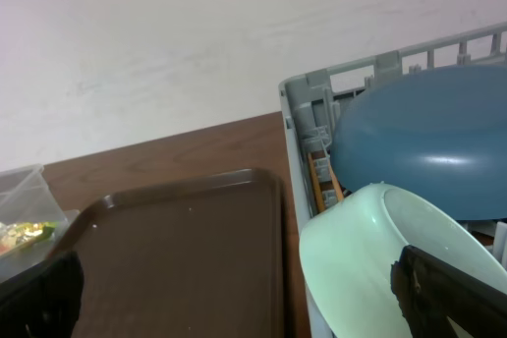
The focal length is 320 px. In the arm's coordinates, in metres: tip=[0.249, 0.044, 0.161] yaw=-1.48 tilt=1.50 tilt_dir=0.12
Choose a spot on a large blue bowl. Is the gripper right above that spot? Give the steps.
Large blue bowl: at (442, 135)
Spot straight below the gripper: below the picture
Gap right in the picture ≈ 0.139 m
Gap up in the picture ≈ 0.147 m
Picture right, in the arm's axes = (cos(yaw), sin(yaw)) = (cos(-1.48), sin(-1.48)) = (0.091, -0.996)
Picture up, in the arm's axes = (-sin(yaw), cos(yaw)) = (0.996, 0.091)
Move = gap right × picture right + gap up × picture up = 0.139 × (0.091, -0.996) + 0.147 × (0.996, 0.091) = (0.159, -0.125) m
New position = tip + move = (0.249, 0.044) + (0.159, -0.125) = (0.408, -0.081) m
Distance to move = √(0.159² + (-0.125)²) = 0.202 m
Lined up (within 0.02 m)? 0.202 ≥ 0.02, so no
